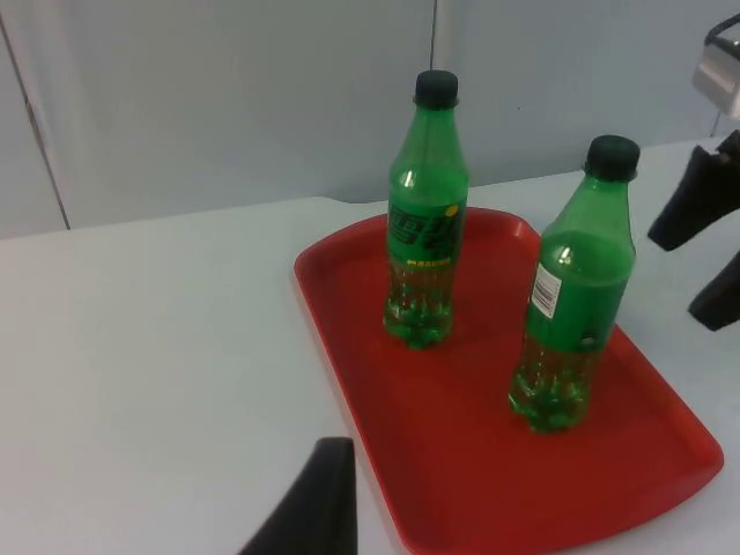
Prompt: Would you mind estimating how wide the bottle @ 586,249 is? A rough figure will do.
Response: 2 in.

Prompt: Of the two, the dark cap @ 613,158 and the tray, which one is farther back?
Response: The tray.

Prompt: Is the width of the dark cap @ 613,158 above 0.54 in?
Response: Yes.

Prompt: how far is it the bottle @ 586,249 to the tray @ 471,482
A rough figure will do.
Response: 8 in.

Prompt: Estimate the camera's range to the bottle @ 586,249. A rough figure will do.
Response: 18 in.

